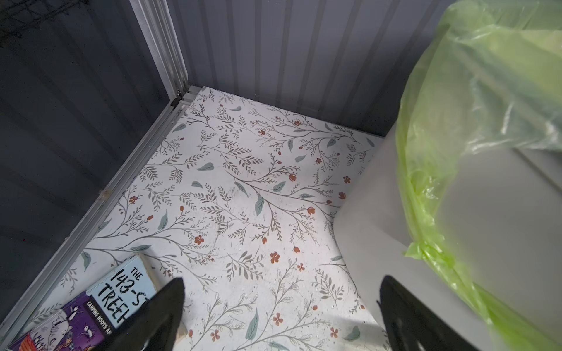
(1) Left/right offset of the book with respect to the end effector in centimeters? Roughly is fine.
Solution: 23 cm to the left
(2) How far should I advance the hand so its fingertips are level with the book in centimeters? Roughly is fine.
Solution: About 9 cm
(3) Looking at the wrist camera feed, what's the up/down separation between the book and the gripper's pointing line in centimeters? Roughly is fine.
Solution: 17 cm down
